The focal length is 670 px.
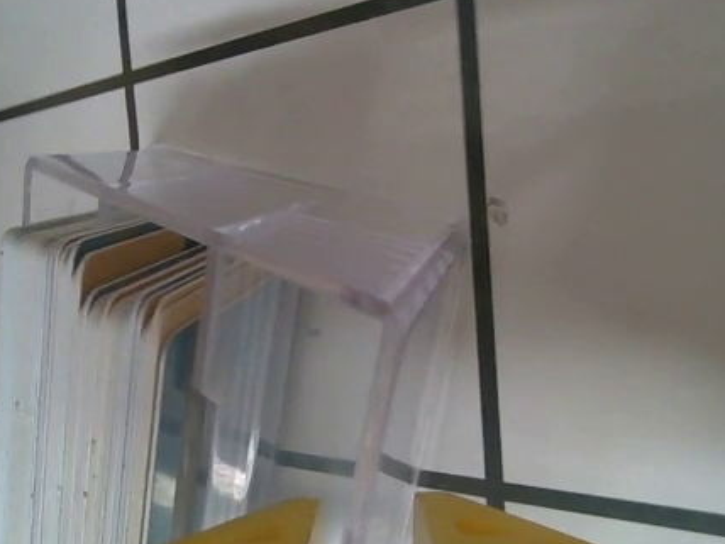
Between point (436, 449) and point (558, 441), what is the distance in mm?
27

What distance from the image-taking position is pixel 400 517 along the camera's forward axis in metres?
0.15

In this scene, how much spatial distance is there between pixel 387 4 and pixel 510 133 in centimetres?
3.9

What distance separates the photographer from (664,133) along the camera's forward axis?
0.368 ft

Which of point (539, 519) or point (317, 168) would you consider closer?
point (539, 519)

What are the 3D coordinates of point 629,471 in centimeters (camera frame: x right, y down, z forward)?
(4.8, 3.6, 12.0)

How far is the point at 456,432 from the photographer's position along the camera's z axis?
13.9 cm

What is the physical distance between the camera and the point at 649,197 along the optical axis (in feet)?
0.38

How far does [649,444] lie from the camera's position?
4.65 inches

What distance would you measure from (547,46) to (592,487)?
0.267ft

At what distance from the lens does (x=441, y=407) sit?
140mm

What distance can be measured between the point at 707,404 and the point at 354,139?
0.09 m

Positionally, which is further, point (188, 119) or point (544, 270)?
point (188, 119)

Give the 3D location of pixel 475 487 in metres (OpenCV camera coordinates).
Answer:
(0.023, 0.044, 0.137)

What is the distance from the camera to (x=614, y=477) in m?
0.12

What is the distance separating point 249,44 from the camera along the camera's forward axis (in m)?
0.16
